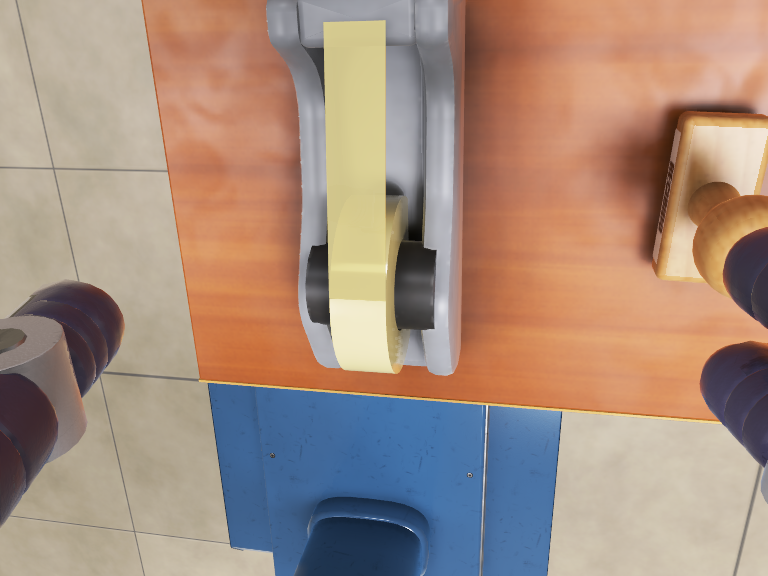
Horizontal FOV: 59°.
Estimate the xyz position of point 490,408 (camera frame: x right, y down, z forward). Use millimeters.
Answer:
(149, 169, 956)

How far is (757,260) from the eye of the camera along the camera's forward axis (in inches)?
4.37

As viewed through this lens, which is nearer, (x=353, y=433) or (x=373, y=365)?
(x=373, y=365)

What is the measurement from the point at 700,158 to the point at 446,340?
0.110 meters

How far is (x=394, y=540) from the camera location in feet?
2.982

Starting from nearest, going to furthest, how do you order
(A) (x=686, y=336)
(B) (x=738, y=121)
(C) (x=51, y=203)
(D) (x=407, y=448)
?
(B) (x=738, y=121), (A) (x=686, y=336), (D) (x=407, y=448), (C) (x=51, y=203)

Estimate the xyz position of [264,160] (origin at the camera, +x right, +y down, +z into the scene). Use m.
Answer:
(-0.050, -0.054, 0.287)

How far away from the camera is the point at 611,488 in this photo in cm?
121.0

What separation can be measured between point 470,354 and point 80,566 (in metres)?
1.577

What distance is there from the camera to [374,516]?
3.089 ft

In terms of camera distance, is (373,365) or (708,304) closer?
(373,365)

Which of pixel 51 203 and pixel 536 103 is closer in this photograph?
pixel 536 103

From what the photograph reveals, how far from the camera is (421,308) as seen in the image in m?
0.239

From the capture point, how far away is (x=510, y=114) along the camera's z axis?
26.1cm

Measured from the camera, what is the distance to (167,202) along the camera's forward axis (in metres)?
1.147

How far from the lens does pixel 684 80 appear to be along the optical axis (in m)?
0.245

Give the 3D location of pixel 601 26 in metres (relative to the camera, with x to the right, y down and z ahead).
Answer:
(0.078, -0.093, 0.243)

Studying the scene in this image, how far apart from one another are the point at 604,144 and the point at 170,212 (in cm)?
100.2

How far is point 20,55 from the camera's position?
109.1 centimetres

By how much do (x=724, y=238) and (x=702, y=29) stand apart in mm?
88

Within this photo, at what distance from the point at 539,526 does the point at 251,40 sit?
92.1 centimetres

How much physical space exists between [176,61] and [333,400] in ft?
2.252

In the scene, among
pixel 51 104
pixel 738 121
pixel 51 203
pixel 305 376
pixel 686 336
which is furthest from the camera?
pixel 51 203
